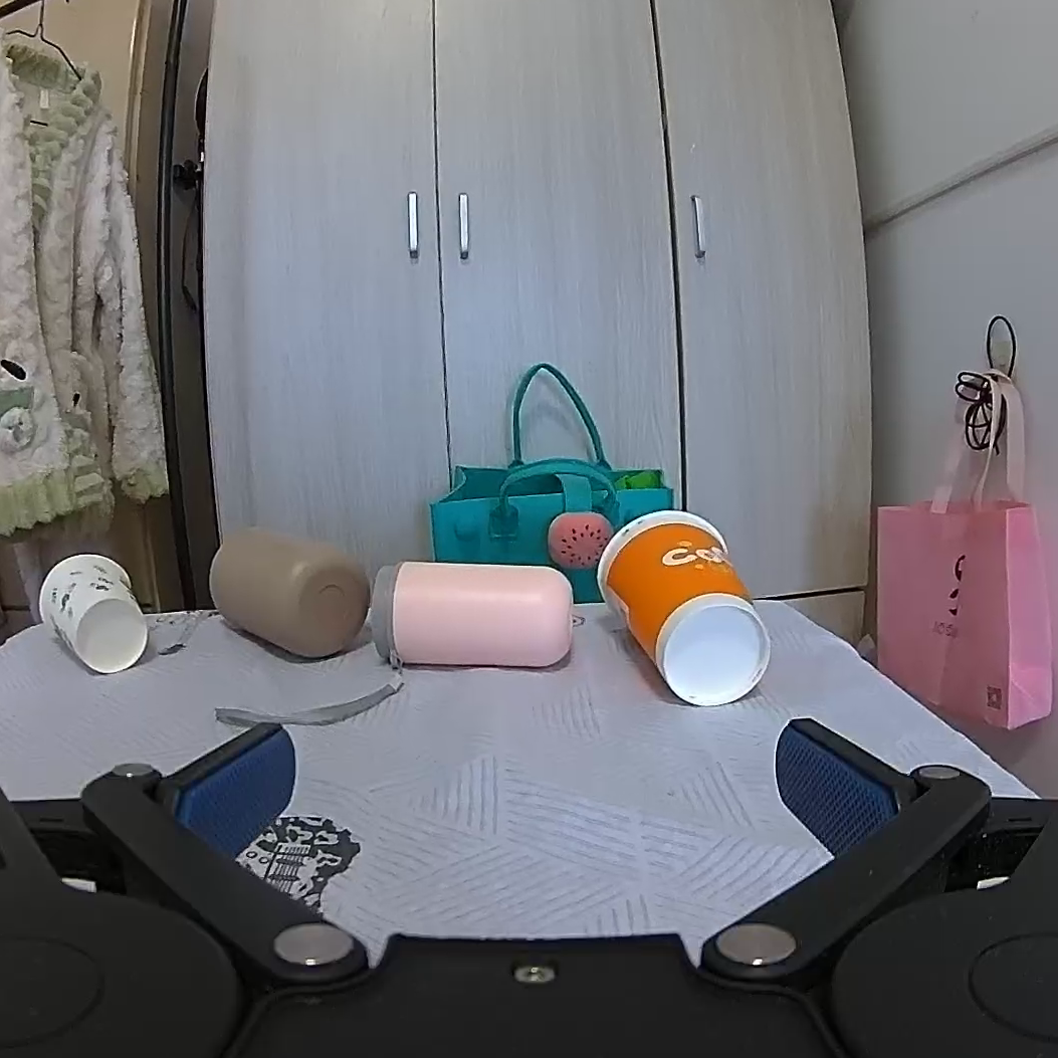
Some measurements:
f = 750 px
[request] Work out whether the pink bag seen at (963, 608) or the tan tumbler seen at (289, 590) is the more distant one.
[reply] The farther one is the pink bag.
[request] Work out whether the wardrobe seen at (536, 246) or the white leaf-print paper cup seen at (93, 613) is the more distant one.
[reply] The farther one is the wardrobe.
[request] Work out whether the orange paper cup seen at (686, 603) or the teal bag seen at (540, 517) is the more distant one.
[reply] The farther one is the teal bag.
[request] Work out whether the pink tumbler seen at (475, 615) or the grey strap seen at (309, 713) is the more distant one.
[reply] The farther one is the pink tumbler.
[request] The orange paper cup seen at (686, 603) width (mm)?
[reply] 69 mm
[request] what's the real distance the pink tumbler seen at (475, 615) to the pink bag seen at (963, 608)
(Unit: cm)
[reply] They're about 69.8 cm apart.
